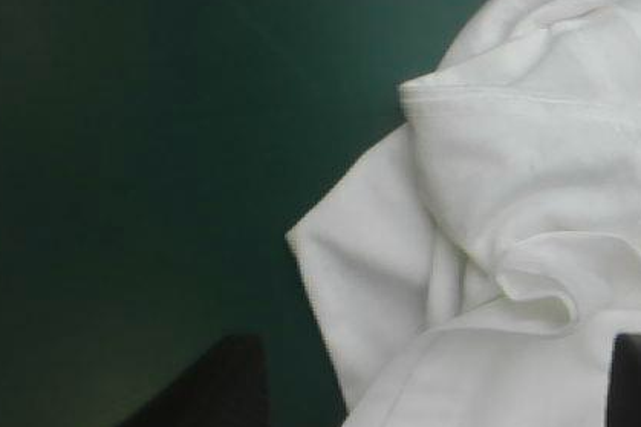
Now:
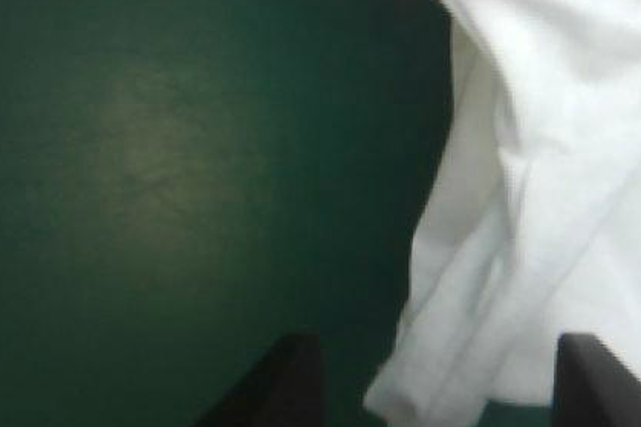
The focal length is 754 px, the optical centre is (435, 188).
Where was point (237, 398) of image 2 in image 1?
on the gripper
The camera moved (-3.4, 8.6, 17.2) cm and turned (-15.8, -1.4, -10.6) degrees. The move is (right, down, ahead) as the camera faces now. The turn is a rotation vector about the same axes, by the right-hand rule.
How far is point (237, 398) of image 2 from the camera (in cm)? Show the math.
Same point in image 1: it moves with the camera, so can't triangulate
Depth by eye ≈ 9.4 cm
